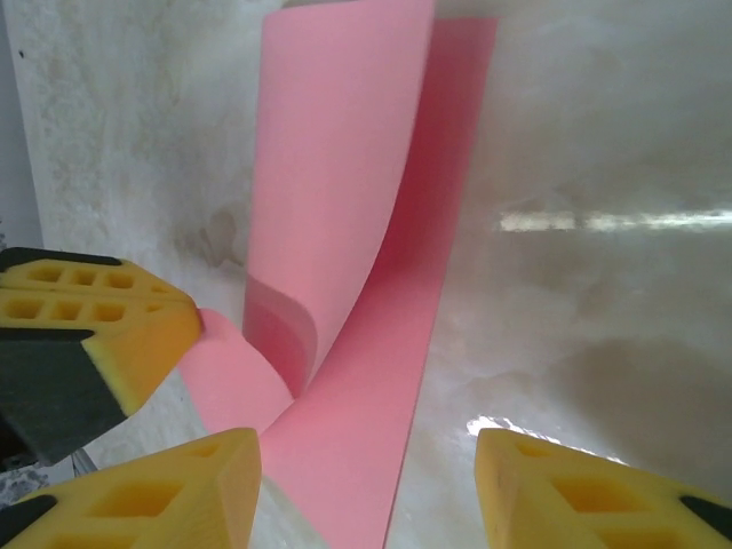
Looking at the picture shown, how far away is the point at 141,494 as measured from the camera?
0.07 meters

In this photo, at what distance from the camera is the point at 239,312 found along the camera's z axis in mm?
206

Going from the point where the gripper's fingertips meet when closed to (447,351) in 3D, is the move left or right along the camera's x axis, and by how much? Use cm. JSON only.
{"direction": "right", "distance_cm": 2.1}

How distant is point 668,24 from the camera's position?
0.08 meters

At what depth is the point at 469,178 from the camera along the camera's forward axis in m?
0.11

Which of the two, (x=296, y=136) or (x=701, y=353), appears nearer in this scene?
(x=701, y=353)

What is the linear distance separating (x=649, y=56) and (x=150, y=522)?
0.11 meters

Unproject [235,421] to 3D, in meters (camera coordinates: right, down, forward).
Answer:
(-0.065, 0.071, 0.223)

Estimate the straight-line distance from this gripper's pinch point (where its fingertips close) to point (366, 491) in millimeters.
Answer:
74

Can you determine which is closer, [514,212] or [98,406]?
[514,212]

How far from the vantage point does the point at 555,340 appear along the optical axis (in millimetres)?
100

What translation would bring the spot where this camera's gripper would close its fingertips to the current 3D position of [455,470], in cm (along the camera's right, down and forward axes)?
(2.5, 1.9, 3.3)

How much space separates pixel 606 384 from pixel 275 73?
0.14 metres

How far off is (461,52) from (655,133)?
0.158ft

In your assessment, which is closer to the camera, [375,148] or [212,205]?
[375,148]

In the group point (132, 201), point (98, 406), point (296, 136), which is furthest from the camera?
point (132, 201)

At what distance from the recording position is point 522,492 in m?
0.07

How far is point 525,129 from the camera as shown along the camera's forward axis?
9.8 centimetres

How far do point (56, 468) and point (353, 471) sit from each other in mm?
697

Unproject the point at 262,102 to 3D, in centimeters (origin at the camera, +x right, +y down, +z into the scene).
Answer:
(-3.9, -6.7, 16.8)

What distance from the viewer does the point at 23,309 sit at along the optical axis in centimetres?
13.6

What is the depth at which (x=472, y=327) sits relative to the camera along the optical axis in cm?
11.5

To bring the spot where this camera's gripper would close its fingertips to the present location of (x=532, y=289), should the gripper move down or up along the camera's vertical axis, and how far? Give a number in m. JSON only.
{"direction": "up", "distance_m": 0.033}

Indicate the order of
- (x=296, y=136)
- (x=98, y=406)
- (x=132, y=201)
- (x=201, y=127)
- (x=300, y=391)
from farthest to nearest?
(x=132, y=201) > (x=201, y=127) > (x=300, y=391) > (x=296, y=136) > (x=98, y=406)

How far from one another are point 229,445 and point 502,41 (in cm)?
10.1

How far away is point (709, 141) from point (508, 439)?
0.204 ft

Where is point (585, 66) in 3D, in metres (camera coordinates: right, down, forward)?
(0.043, -0.042, 0.088)
